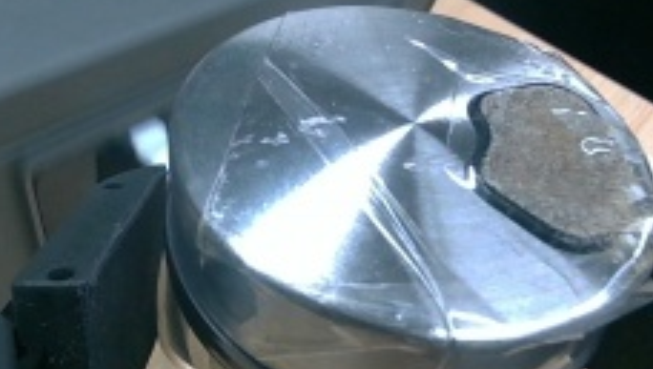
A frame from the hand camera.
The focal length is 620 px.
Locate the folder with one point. I don't see any folder in this image.
